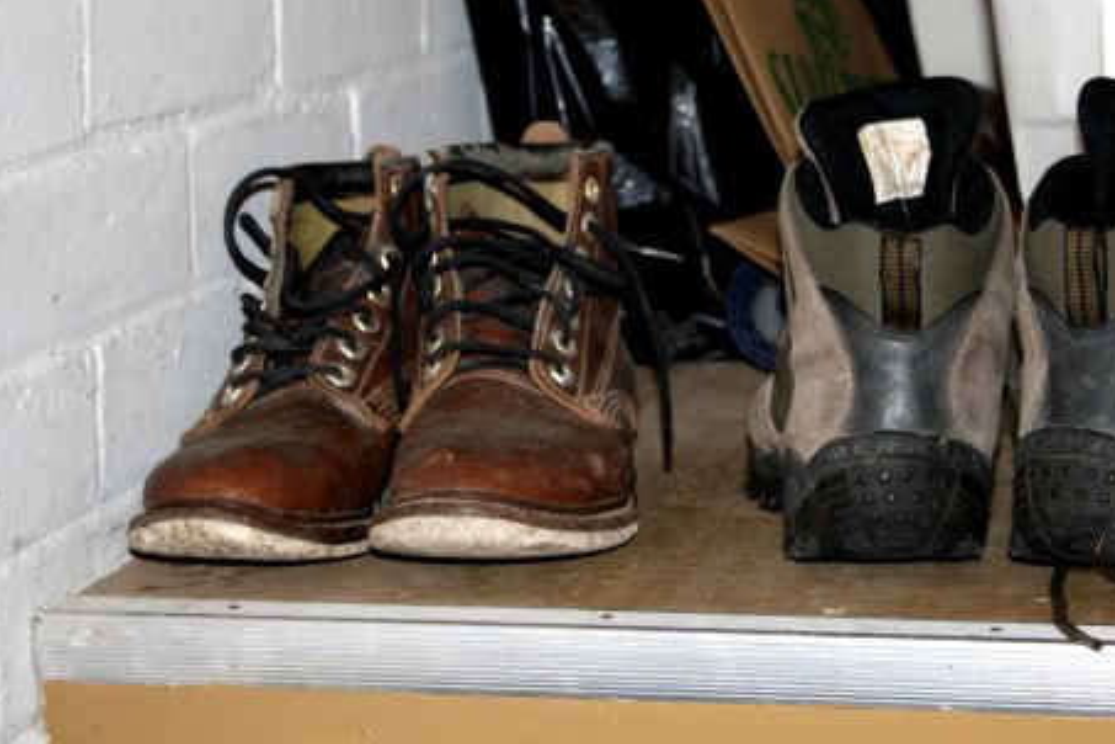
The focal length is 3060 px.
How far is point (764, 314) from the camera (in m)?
1.603
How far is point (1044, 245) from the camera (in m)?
1.242
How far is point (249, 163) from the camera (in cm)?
140.0
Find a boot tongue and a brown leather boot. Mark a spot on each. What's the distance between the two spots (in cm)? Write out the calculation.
Boot tongue: at (892, 149), depth ≈ 127.9 cm
Brown leather boot: at (515, 363), depth ≈ 131.4 cm
Difference in the image plane ≈ 18.4 cm
Depth difference = 131.4 - 127.9 = 3.5 cm
Distance = sqrt(difference in the image plane^2 + depth difference^2) = sqrt(18.4^2 + 3.5^2) = 18.7 cm
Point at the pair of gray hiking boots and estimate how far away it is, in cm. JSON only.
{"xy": [1086, 351], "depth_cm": 122.5}
